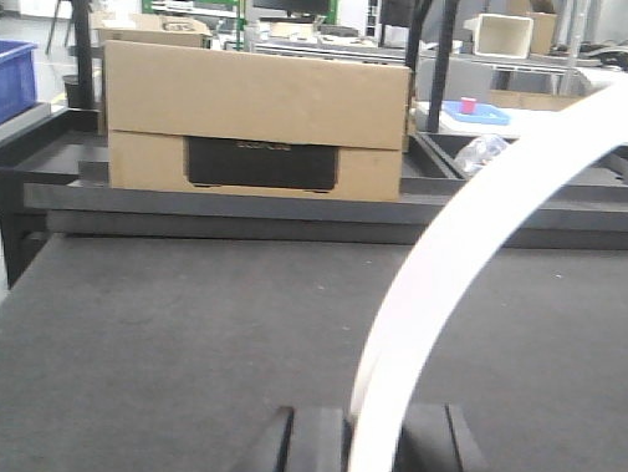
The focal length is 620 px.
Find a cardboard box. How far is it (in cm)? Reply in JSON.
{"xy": [207, 121], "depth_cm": 98.0}
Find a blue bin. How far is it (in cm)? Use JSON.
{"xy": [5, 92], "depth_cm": 156.2}
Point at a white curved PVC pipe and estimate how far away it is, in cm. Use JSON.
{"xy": [509, 189], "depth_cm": 9.4}
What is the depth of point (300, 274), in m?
0.941
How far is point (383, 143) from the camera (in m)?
1.040
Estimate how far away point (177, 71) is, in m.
0.949
